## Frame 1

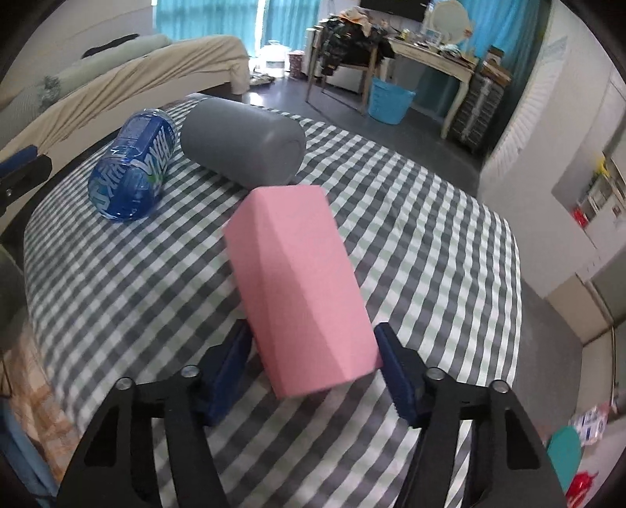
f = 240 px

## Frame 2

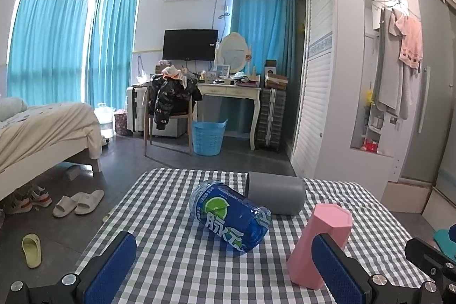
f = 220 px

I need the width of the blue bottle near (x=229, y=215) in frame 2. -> around 2.6 inches
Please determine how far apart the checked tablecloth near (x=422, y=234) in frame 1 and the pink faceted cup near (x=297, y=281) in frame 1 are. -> around 5.8 inches
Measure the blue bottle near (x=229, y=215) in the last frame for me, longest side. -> around 4.9 inches
